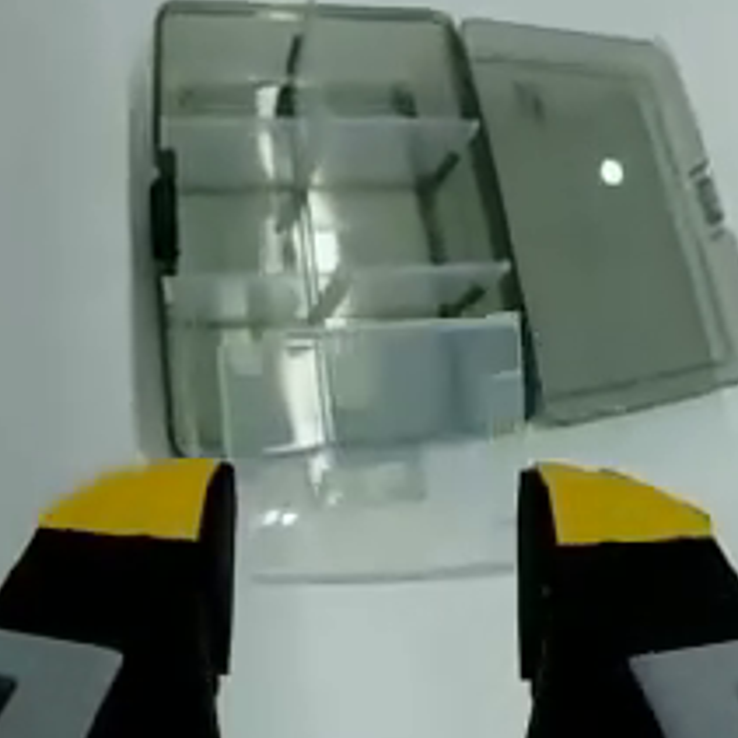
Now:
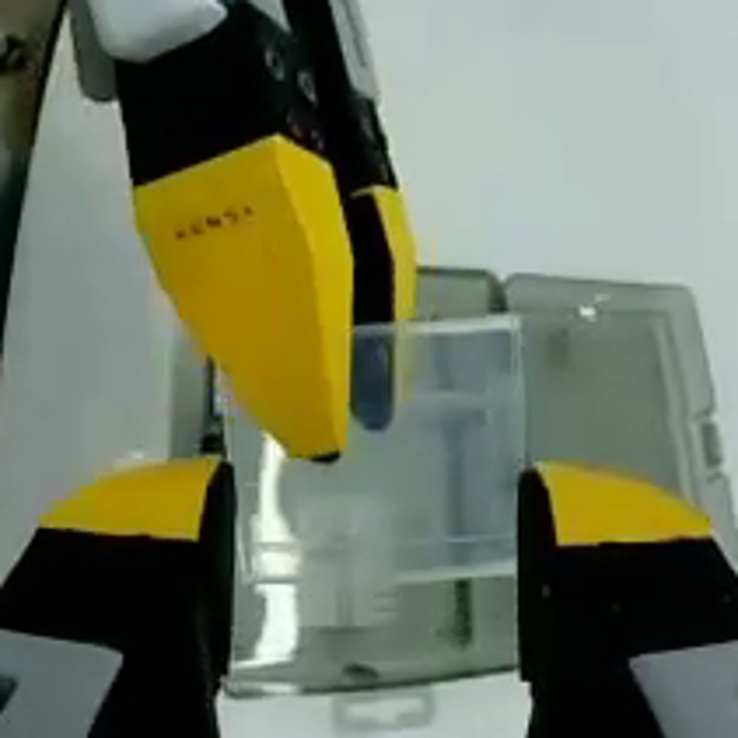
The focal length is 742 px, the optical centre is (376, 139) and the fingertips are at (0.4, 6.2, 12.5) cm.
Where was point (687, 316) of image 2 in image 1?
[664, 71]
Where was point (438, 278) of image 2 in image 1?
[387, 21]
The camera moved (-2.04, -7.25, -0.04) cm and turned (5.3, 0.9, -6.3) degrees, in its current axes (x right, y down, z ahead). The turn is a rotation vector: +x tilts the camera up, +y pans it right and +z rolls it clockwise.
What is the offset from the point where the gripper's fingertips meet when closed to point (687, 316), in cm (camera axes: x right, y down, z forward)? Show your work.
In image 1: (664, 71)
Lens distortion: too large to triangulate
Estimated depth ~ 33.6 cm
Right of the camera ~ 15.3 cm
Down from the camera ~ 8.7 cm
From the fingertips = (right, down, depth) - fingertips = (15.3, 8.7, 33.6) - (0.4, 6.2, 12.5) = (14.9, 2.5, 21.1) cm
Would closing now pinch that exact spot? no
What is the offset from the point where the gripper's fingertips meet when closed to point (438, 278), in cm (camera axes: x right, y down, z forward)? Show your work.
In image 1: (387, 21)
Lens distortion: small
With the camera's turn undone = (387, 21) rotated by (-5.3, -0.9, 6.3) degrees = (384, 92)
Disparity in y = 92 - 278 = -186 px
Pixels from centre = 92 - 139 = -47 px
Depth = (focal length * move down - pixels from centre * move ahead) / disparity = (742 * (-7.25) - (-47) * (-0.04)) / (-186) = (-5379.5 - 1.88) / (-186) = -5381.38 / (-186) = 28.9 cm
Right of the camera = (x - centre x) * depth / focal length = (438 - 376) * 28.9 / 742 = 2.4 cm
Down from the camera = (y - centre y) * depth / focal length = (278 - 139) * 28.9 / 742 = 5.4 cm
From the fingertips = (right, down, depth) - fingertips = (2.4, 5.4, 28.9) - (0.4, 6.2, 12.5) = (2.0, -0.8, 16.4) cm
Would closing now pinch that exact spot? no
